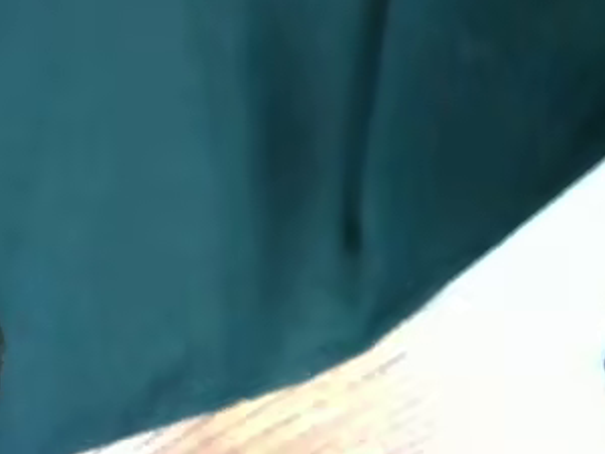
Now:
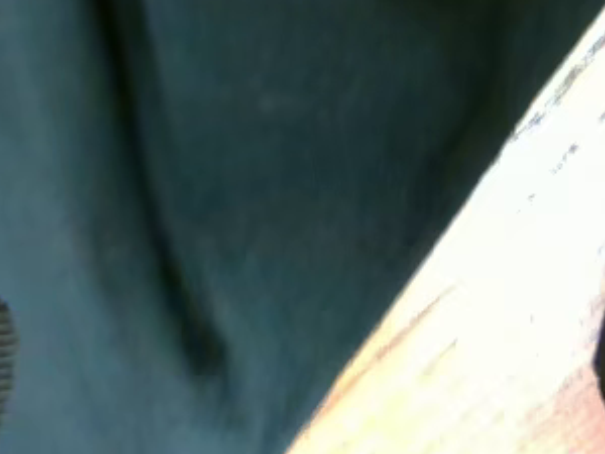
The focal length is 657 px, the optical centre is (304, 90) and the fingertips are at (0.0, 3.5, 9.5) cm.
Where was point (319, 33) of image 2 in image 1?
[529, 3]
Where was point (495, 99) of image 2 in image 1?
out of view
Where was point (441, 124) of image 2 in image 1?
[603, 96]
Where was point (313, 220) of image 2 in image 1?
[472, 153]
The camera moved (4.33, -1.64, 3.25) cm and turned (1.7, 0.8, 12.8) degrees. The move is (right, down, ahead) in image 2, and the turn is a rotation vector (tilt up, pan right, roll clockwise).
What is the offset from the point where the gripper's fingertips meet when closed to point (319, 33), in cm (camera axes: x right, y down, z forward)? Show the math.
Match in image 1: (529, 3)
Lens distortion: small
With the camera's turn undone = (529, 3) rotated by (-1.7, -0.8, -12.8) degrees = (495, -23)
Shift in x = 495 - 319 = 176 px
Pixels from centre = 495 - 304 = 191 px
Depth = (focal length * move right - pixels from centre * move ahead) / shift = (657 * 4.33 - 191 * 3.25) / 176 = (2844.81 - 620.75) / 176 = 2224.06 / 176 = 12.6 cm
Right of the camera = (x - centre x) * depth / focal length = (319 - 304) * 12.6 / 657 = 0.3 cm
Down from the camera = (y - centre y) * depth / focal length = (33 - 90) * 12.6 / 657 = -1.1 cm
From the fingertips = (right, down, depth) - fingertips = (0.3, -1.1, 12.6) - (0.0, 3.5, 9.5) = (0.3, -4.6, 3.1) cm
Would closing now pinch that exact spot? no
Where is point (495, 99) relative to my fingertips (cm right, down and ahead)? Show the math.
Match in image 1: out of view, so can't triangulate
Depth ~ 12.5 cm
Right of the camera = (x - centre x) * depth / focal length = (495 - 304) * 12.5 / 657 = 3.6 cm
Down from the camera = (y - centre y) * depth / focal length = (99 - 90) * 12.5 / 657 = 0.2 cm
From the fingertips = (right, down, depth) - fingertips = (3.6, 0.2, 12.5) - (0.0, 3.5, 9.5) = (3.6, -3.3, 3.0) cm
Would closing now pinch that exact spot? no
